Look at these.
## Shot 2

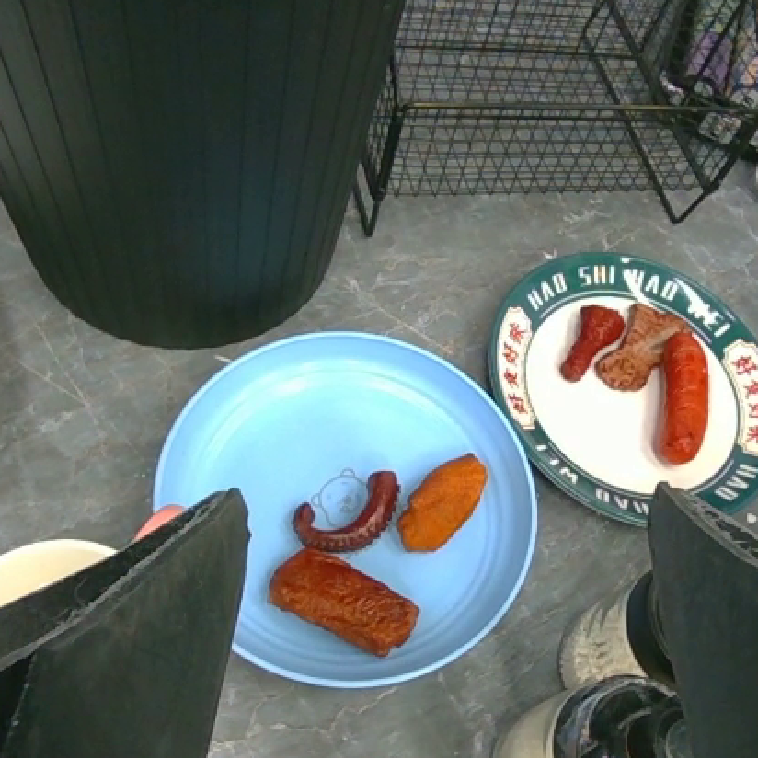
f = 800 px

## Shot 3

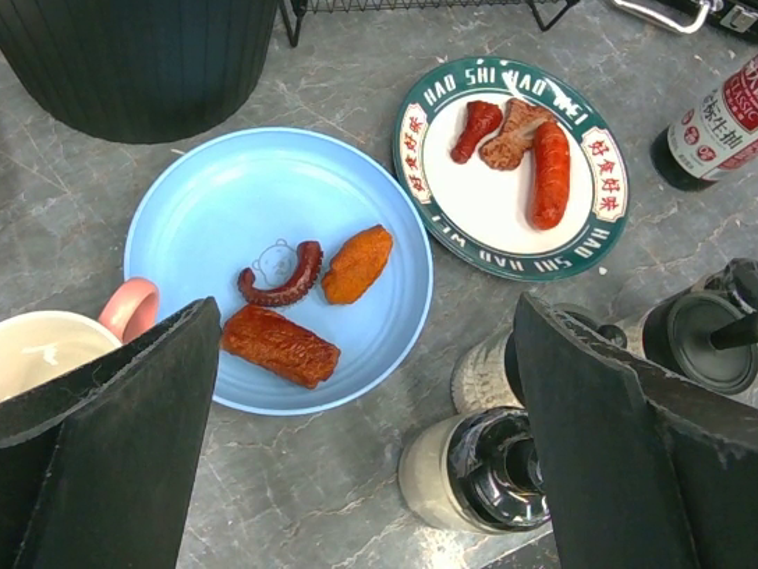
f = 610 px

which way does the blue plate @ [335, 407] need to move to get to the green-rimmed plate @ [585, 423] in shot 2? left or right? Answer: right
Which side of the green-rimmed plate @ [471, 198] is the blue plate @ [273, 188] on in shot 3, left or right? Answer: left
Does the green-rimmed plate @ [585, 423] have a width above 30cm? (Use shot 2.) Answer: no
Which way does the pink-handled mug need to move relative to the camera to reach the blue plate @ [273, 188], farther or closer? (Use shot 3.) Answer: farther
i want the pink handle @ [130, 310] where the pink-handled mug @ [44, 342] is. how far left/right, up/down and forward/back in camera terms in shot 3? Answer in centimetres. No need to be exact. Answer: left 3cm, down 1cm, back 2cm
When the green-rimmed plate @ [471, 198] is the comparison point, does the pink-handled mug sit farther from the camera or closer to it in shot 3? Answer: closer
